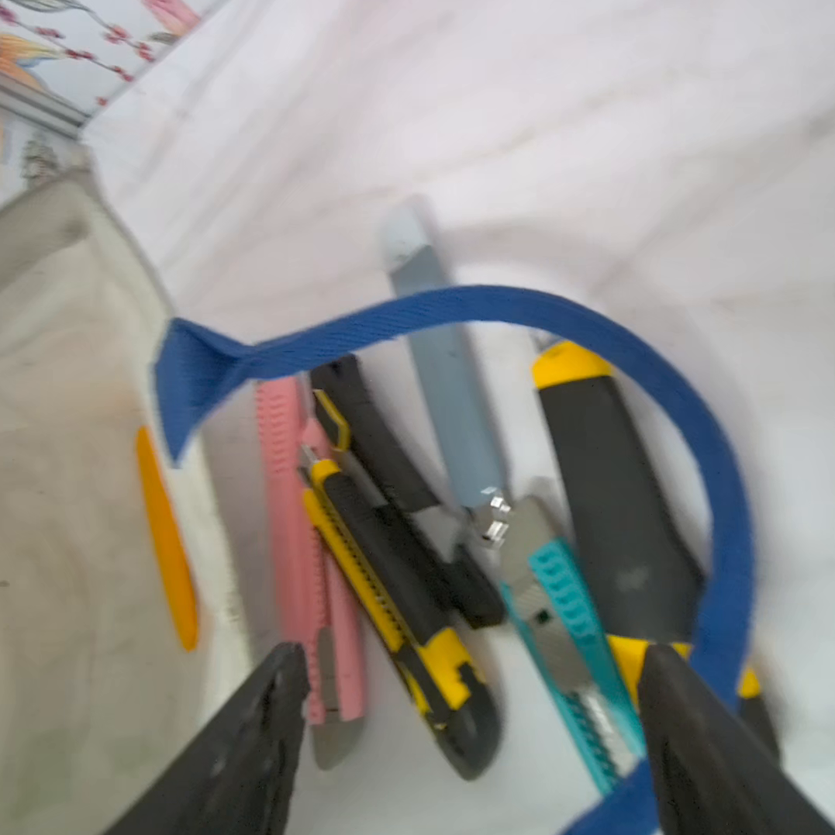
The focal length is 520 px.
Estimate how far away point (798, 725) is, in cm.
15.5
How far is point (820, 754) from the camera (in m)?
0.151
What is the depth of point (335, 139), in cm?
32.0
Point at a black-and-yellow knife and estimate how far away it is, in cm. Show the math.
Position in the image: (639, 569)
Edge pixels: (573, 529), (662, 494)
Span in the image = sqrt((662 - 573)^2 + (529 - 494)^2) = 96 px
True span: about 3.3 cm
Distance = focal length * true span / span in the image = 520 * 3.3 / 96 = 17.9 cm
